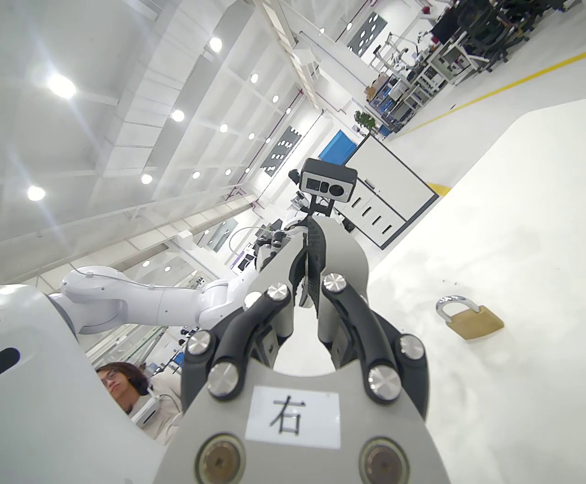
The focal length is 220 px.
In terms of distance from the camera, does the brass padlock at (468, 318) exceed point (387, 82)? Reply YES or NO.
NO
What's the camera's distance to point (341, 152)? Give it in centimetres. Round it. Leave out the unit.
195
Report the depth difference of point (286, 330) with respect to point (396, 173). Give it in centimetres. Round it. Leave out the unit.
-189
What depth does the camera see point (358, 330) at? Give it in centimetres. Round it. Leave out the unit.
7
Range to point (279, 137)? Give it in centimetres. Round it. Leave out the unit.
597
